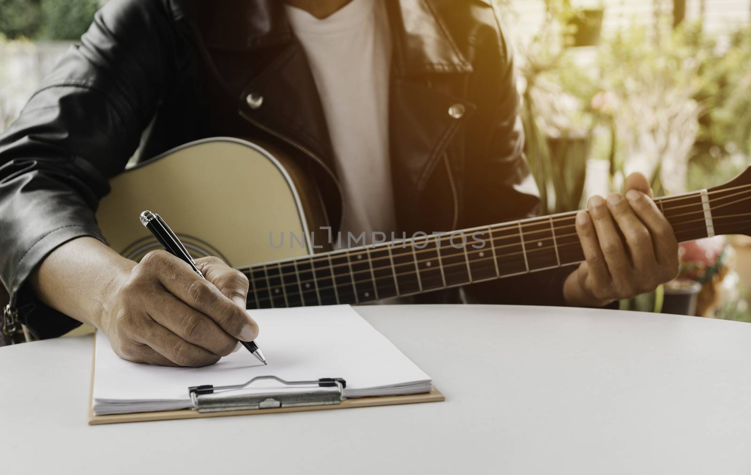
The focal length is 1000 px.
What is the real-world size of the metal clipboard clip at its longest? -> 9.8 cm
